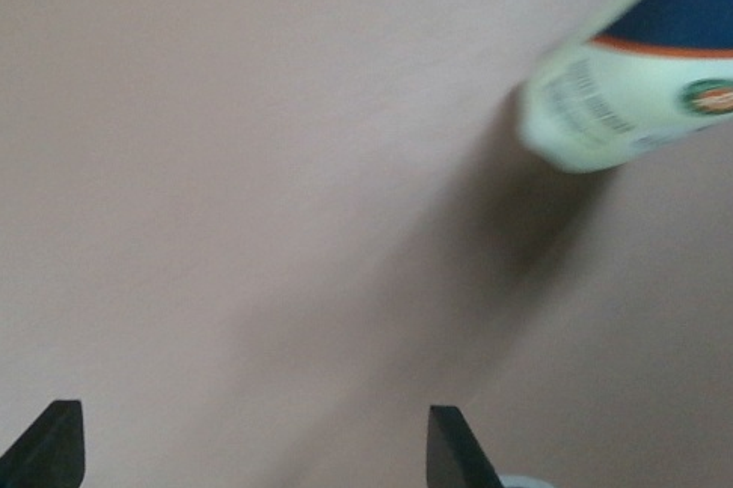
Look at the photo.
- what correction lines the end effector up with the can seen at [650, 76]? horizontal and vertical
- Move 15.7 centimeters right and 11.3 centimeters up to align with the can seen at [650, 76].
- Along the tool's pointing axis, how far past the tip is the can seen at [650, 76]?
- Still 8.4 centimeters.
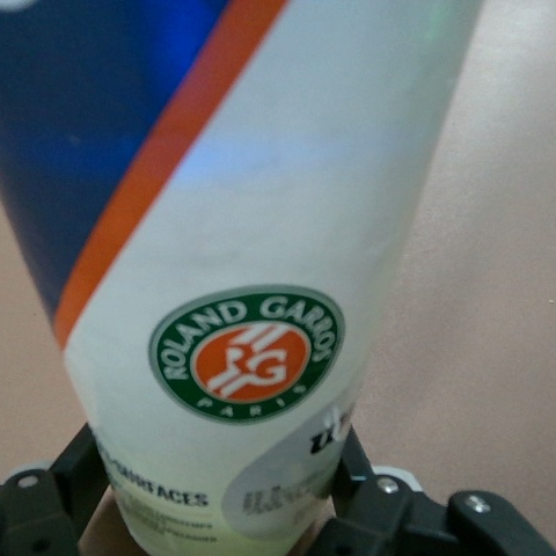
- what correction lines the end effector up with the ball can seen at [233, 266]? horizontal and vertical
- Move 0.8 centimeters right and 7.3 centimeters up to align with the ball can seen at [233, 266].
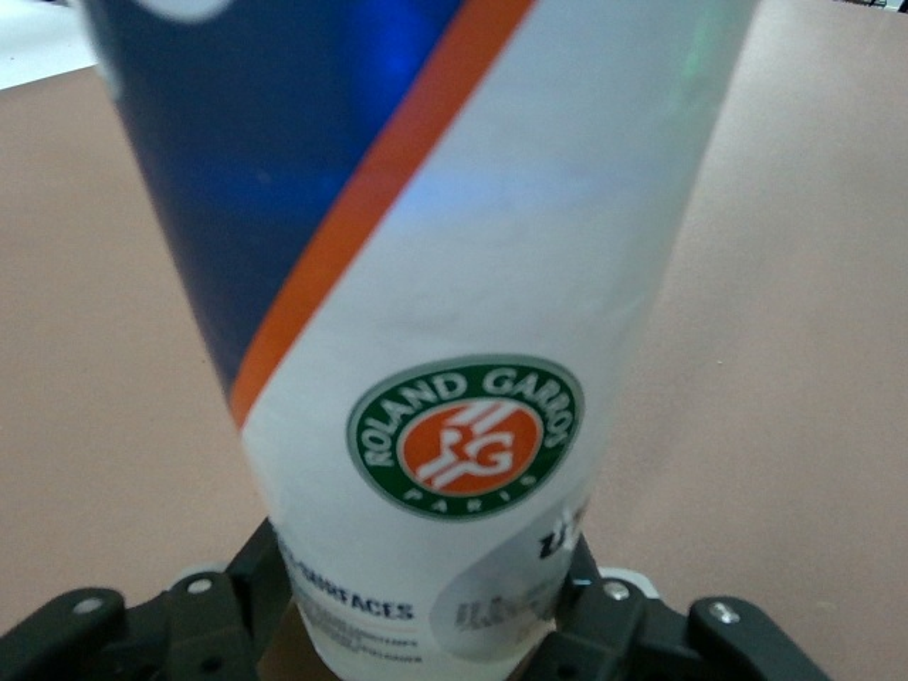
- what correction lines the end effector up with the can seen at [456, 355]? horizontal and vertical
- Move 1.0 centimeters right and 7.0 centimeters up to align with the can seen at [456, 355].
